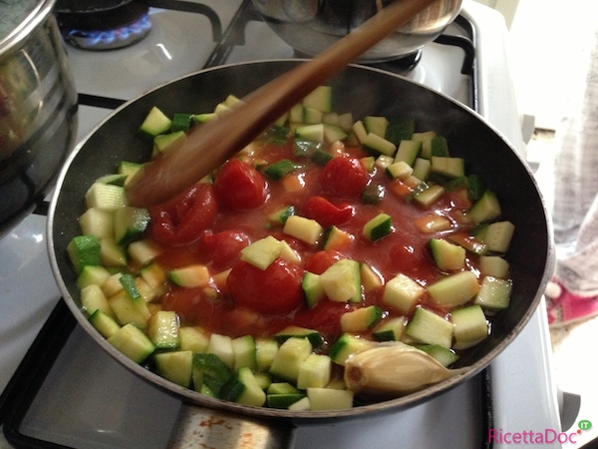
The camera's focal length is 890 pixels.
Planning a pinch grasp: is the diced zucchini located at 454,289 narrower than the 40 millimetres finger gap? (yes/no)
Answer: Yes
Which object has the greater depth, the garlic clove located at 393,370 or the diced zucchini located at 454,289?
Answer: The diced zucchini
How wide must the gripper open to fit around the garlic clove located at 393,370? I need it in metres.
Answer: 0.022 metres
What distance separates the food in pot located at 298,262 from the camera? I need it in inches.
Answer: 17.4 inches
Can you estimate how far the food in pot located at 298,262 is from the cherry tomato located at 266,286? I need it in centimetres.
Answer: 3.3 centimetres
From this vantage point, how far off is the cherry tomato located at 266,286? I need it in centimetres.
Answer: 41.4 centimetres
